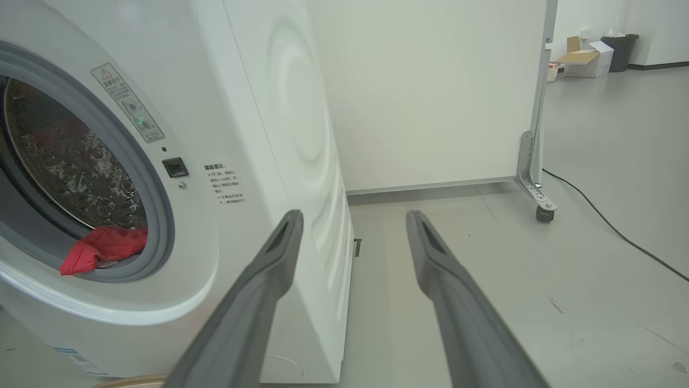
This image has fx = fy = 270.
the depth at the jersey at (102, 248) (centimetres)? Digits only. 42.6
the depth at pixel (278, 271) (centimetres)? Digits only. 8.1
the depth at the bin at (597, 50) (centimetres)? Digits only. 236.9
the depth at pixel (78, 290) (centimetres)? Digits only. 42.5
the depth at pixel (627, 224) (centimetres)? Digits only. 70.8
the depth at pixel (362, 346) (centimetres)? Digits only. 57.4
